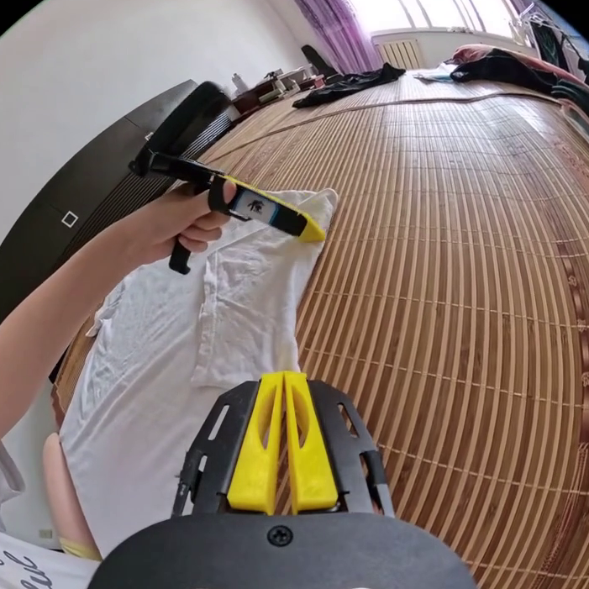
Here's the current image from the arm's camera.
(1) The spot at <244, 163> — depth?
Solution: The spot at <244, 163> sits about 79.8 cm away.
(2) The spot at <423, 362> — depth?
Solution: The spot at <423, 362> sits about 20.3 cm away.
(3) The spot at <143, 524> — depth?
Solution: The spot at <143, 524> sits about 20.2 cm away.
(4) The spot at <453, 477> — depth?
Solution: The spot at <453, 477> sits about 12.9 cm away.
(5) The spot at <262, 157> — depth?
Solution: The spot at <262, 157> sits about 74.2 cm away.
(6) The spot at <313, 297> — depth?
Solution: The spot at <313, 297> sits about 31.0 cm away.
